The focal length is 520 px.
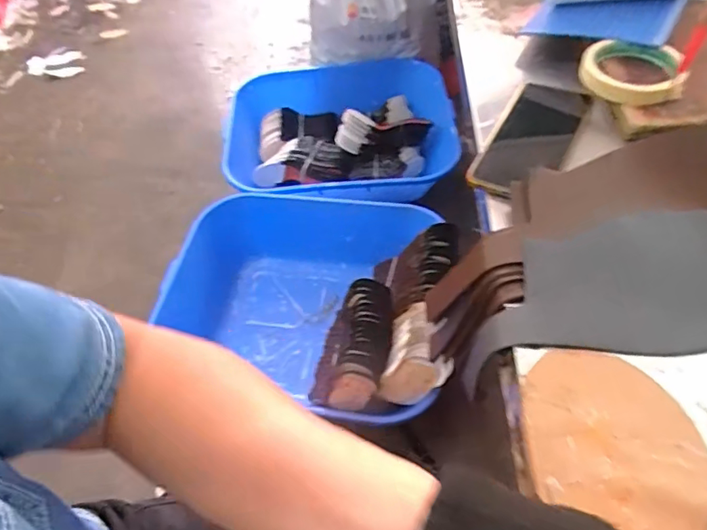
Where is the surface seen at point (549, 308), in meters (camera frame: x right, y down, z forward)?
(0.145, 0.032, 0.385)

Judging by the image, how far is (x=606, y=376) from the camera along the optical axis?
1.168 feet

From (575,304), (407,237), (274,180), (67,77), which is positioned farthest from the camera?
(67,77)

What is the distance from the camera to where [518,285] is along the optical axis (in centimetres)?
40.1

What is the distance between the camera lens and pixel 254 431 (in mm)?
245

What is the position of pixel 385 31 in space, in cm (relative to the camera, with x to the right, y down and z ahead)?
(8.9, -65.0, 144.8)

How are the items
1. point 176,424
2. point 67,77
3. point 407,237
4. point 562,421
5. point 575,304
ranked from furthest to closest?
point 67,77, point 407,237, point 575,304, point 562,421, point 176,424

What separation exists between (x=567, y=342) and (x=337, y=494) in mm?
229

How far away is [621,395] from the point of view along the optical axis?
1.133ft

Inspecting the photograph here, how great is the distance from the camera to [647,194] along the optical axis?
18.06 inches

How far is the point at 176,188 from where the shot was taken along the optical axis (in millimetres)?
1542

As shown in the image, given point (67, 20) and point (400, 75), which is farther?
point (67, 20)

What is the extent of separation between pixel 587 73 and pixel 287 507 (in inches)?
19.35

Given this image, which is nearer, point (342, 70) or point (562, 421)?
point (562, 421)

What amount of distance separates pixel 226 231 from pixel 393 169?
50.2cm

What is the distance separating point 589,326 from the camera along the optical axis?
376 millimetres

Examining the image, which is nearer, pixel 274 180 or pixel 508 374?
pixel 508 374

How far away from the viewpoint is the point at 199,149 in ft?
5.531

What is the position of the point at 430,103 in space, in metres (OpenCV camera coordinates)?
(0.237, -0.500, 1.609)

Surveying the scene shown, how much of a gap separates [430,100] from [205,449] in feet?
4.946

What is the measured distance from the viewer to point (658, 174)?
0.449 meters

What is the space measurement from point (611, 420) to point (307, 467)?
0.712 ft

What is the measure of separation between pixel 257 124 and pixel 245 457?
1.478 meters
